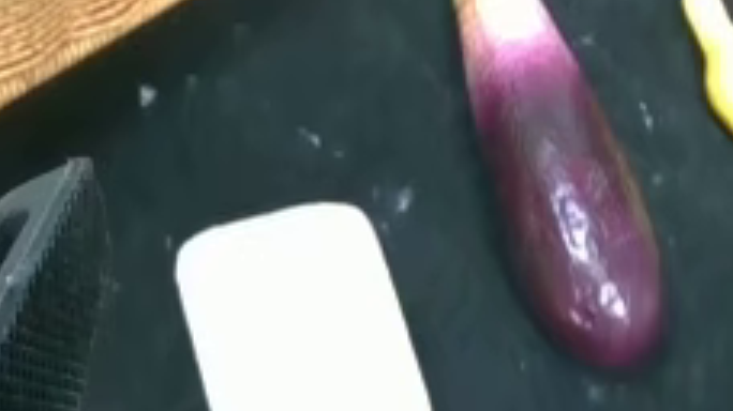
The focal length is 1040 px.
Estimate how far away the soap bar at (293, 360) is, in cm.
29.4
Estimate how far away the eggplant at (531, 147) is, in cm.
33.5
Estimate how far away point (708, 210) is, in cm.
37.0
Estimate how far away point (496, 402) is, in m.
0.325
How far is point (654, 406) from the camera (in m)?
0.336
